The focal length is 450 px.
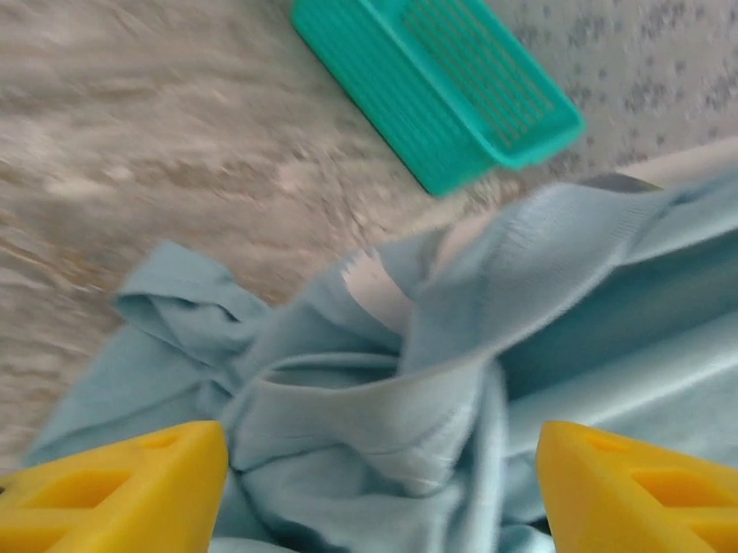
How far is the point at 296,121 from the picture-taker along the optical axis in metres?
0.453

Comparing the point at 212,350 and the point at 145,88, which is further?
the point at 145,88

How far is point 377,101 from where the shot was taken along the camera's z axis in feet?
1.587

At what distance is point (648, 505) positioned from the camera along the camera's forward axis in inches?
2.37

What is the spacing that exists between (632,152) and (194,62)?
0.547 m

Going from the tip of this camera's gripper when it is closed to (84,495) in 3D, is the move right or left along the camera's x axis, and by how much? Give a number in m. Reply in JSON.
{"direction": "left", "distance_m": 0.048}

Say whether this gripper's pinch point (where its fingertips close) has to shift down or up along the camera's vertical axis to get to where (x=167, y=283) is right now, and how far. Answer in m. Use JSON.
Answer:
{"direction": "up", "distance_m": 0.031}

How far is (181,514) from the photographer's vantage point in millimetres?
75

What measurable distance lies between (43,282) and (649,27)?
673 millimetres

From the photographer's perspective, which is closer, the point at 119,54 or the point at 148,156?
the point at 148,156

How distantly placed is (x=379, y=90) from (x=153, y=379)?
1.167 ft

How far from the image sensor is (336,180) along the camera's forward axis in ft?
1.444

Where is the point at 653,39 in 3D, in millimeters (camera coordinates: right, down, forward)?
(339, -290, 545)

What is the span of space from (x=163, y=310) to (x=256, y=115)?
0.231m

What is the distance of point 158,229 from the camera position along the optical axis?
321mm

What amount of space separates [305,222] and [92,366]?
19.6 cm

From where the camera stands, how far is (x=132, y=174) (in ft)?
1.086

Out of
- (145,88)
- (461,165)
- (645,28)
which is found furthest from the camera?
(645,28)

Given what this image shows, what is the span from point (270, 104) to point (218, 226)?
166 millimetres

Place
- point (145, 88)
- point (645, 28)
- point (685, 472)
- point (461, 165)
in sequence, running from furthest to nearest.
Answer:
1. point (645, 28)
2. point (461, 165)
3. point (145, 88)
4. point (685, 472)

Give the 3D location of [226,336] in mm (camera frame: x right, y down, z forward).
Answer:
(-92, 37, 279)

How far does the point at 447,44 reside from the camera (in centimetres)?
63.0

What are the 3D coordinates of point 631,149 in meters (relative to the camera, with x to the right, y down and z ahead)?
(0.344, -0.172, 0.601)

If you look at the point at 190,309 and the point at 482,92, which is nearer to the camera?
the point at 190,309

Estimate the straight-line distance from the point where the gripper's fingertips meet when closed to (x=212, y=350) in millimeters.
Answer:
213

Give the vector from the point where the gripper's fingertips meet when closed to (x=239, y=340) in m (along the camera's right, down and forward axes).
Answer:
(-0.085, 0.004, 0.187)

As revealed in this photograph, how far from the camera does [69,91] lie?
0.338 m
